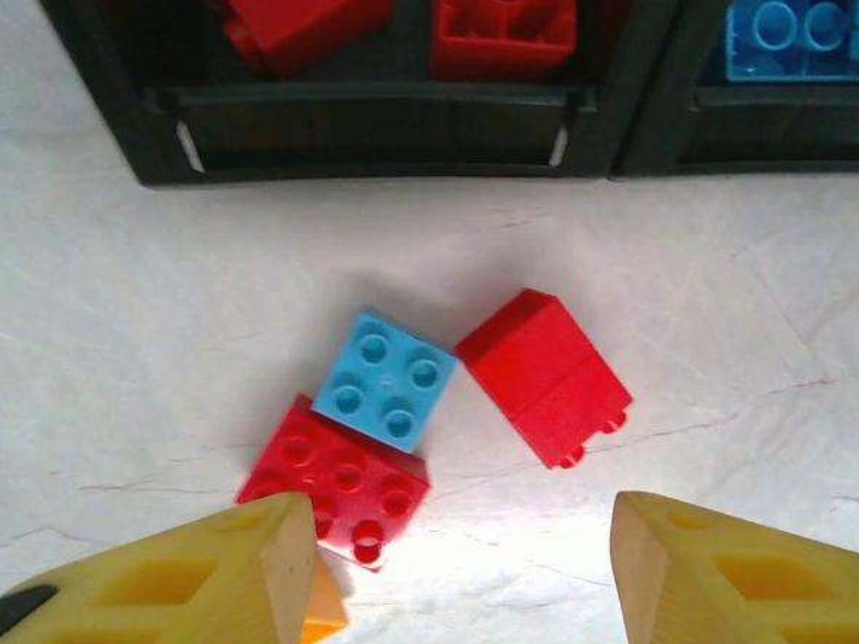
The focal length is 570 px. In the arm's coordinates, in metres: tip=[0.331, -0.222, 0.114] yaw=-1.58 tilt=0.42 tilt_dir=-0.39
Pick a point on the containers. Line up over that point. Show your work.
Containers: at (364, 137)
Where the gripper would land: (418, 412)
Error right in the picture ≈ -0.014 m
Error up in the picture ≈ 0.074 m
Picture right, in the arm's axes = (cos(yaw), sin(yaw)) = (cos(-1.58), sin(-1.58)) = (-0.009, -1.000)
Picture up, in the arm's axes = (-sin(yaw), cos(yaw)) = (1.000, -0.009)
Move = error right · picture right + error up · picture up = -0.014 · (-0.009, -1.000) + 0.074 · (1.000, -0.009) = (0.074, 0.013) m
Goal = tip + move = (0.331, -0.222) + (0.074, 0.013) = (0.405, -0.209) m
Distance to move = √(0.074² + 0.013²) = 0.075 m
Already lined up (within 0.02 m)? 0.075 ≥ 0.02, so no
